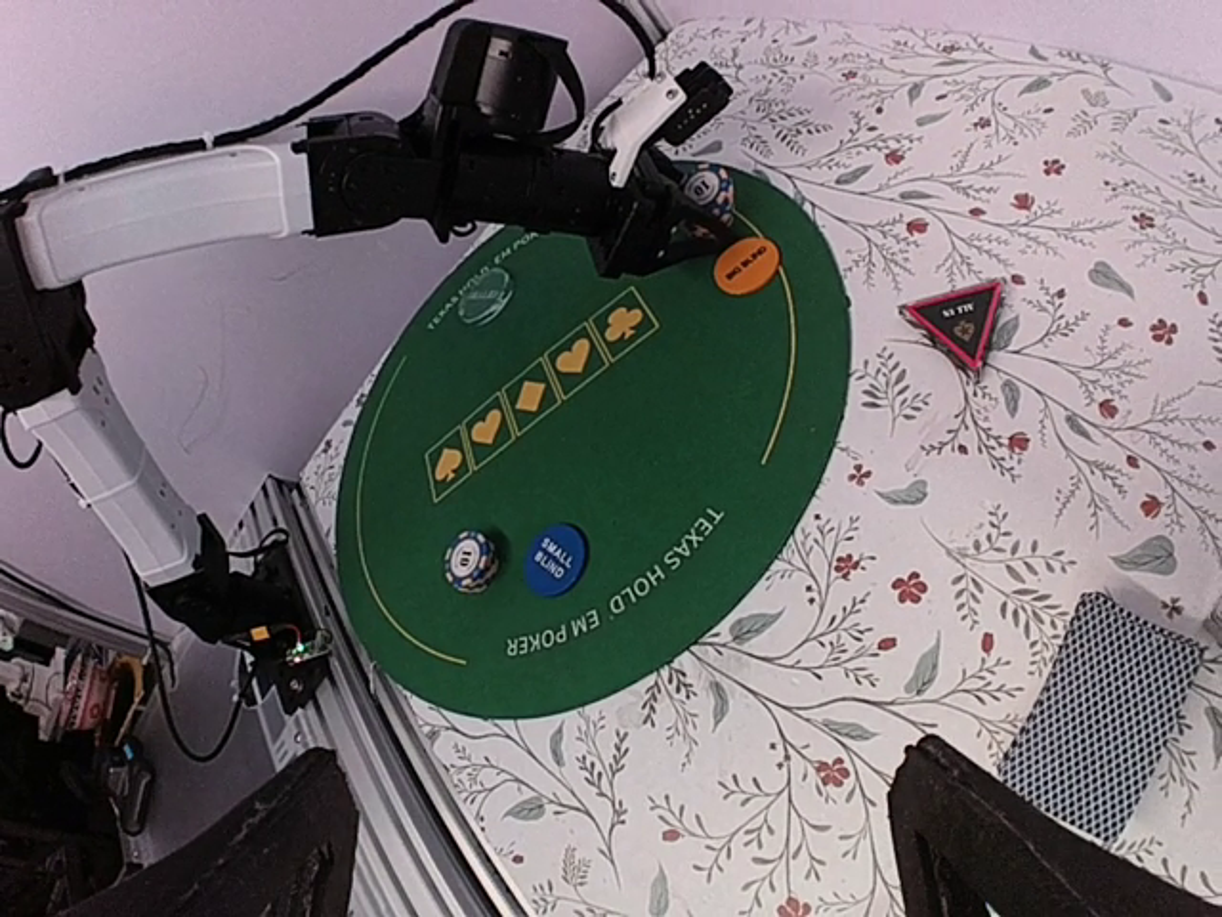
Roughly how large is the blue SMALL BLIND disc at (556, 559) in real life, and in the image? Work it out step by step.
Real size ≈ 4.6 cm
Endpoints: (556, 524), (556, 595)
Apparent size = 595 - 524 = 71 px
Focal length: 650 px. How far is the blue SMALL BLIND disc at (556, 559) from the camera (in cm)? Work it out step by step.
Depth = focal length · real size / apparent size = 650 · 4.6 / 71 = 42.1 cm
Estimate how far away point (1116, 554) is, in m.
0.237
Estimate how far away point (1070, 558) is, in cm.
24.9
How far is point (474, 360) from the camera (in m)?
0.562
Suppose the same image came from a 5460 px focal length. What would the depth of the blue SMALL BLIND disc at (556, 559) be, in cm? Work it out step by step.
Depth = focal length · real size / apparent size = 5460 · 4.6 / 71 = 353.7 cm
